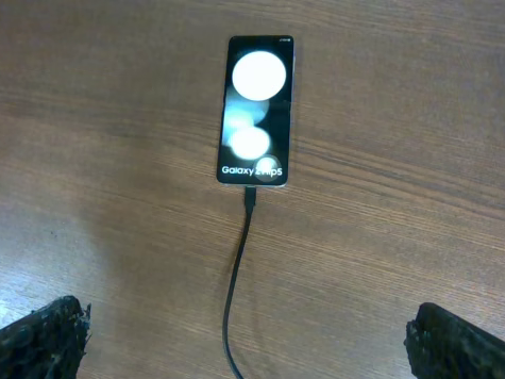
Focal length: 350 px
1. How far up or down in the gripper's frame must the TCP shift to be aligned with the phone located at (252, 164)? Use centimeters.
down 4.8 centimeters
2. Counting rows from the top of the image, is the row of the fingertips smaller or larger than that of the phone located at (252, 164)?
larger
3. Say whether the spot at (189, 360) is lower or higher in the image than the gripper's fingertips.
lower
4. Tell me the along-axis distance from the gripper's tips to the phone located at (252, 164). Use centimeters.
~25.1 centimeters
